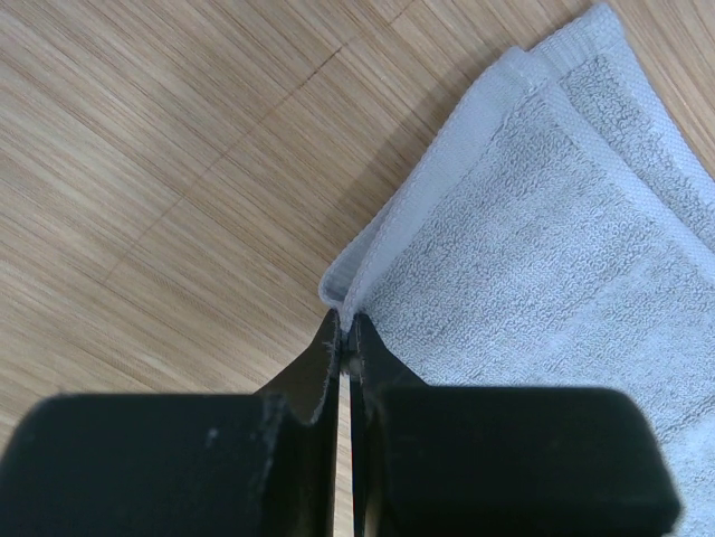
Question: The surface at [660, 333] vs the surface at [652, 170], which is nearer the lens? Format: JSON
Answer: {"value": "surface at [652, 170]"}

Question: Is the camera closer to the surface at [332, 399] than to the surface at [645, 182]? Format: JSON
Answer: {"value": true}

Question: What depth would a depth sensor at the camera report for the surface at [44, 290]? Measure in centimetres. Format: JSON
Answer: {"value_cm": 13.5}

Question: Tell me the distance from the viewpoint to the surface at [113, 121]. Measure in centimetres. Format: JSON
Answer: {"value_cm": 12.2}

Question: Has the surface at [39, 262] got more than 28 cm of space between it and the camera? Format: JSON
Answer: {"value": false}

